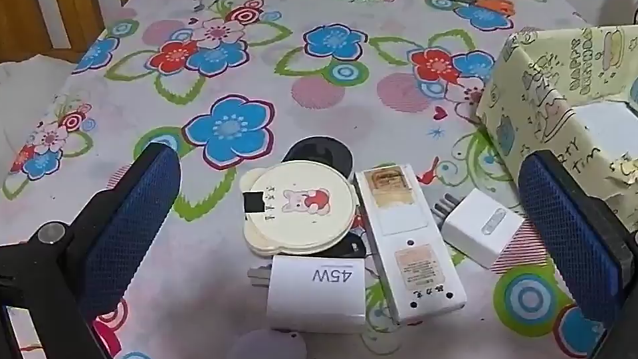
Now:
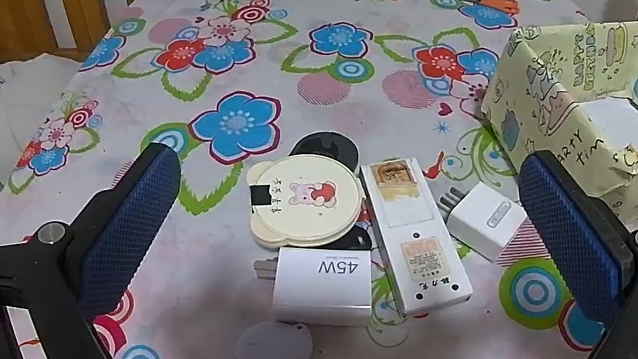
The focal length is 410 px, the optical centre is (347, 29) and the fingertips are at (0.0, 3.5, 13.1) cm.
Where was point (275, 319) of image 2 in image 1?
[269, 327]
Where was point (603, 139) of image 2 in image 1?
[600, 148]
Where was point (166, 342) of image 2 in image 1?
[161, 349]
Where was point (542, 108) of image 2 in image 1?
[538, 115]
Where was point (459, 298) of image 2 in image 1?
[453, 306]
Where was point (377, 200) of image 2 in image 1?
[371, 207]
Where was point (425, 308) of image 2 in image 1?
[419, 316]
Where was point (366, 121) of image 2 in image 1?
[360, 125]
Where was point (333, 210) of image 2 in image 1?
[327, 217]
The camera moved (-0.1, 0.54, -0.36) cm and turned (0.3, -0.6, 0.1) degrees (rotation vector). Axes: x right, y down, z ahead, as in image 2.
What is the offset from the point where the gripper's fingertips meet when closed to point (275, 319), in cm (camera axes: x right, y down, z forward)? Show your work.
Same point in image 1: (269, 327)
Lens distortion: too large to triangulate
Depth by eye ≈ 19.5 cm
Right of the camera ≈ -4.2 cm
Down from the camera ≈ 17.1 cm
From the fingertips = (right, down, depth) - fingertips = (-4.2, 17.1, 19.5) - (0.0, 3.5, 13.1) = (-4.2, 13.6, 6.4) cm
Between the fingers? no
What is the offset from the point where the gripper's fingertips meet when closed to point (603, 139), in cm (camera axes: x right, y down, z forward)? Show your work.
Same point in image 1: (600, 148)
Lens distortion: too large to triangulate
Depth by eye ≈ 20.1 cm
Right of the camera ≈ 15.2 cm
Down from the camera ≈ 6.5 cm
From the fingertips = (right, down, depth) - fingertips = (15.2, 6.5, 20.1) - (0.0, 3.5, 13.1) = (15.2, 3.0, 7.0) cm
Between the fingers? no
